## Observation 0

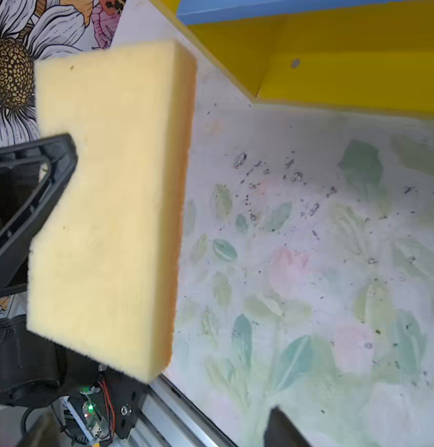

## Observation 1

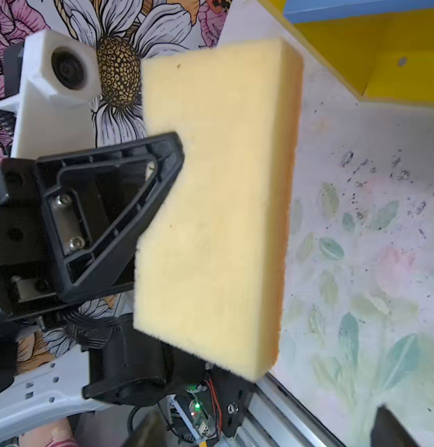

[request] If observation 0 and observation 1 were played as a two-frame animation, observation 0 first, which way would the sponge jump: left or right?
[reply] Right.
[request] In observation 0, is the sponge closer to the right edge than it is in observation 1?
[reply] No.
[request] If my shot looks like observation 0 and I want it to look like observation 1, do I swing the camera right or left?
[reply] Left.
